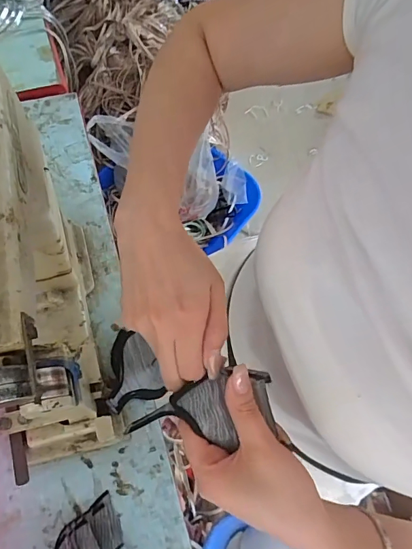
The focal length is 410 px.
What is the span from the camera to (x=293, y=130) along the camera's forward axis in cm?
187.8

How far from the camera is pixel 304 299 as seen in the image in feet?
0.922

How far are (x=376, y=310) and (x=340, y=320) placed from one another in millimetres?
22

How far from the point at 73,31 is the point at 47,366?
5.235 ft

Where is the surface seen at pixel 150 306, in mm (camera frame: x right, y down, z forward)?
(-41, 22, 279)

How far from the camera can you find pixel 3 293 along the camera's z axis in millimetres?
266

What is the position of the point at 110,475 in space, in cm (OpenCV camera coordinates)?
(-14.8, 30.0, 59.6)

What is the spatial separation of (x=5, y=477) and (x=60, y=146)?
0.609 m

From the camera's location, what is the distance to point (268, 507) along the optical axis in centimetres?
27.6

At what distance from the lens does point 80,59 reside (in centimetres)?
140.9

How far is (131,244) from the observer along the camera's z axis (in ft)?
0.993

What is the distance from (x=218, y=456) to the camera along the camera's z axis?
28.6 cm

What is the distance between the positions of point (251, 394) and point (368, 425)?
70 millimetres

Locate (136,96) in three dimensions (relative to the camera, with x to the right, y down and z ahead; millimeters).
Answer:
(-255, -627, 1401)

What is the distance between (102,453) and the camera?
602 mm

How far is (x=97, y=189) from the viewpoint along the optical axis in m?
0.767

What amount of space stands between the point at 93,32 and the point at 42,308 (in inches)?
52.22

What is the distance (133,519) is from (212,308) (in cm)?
46.0

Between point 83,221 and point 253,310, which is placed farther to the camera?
point 83,221
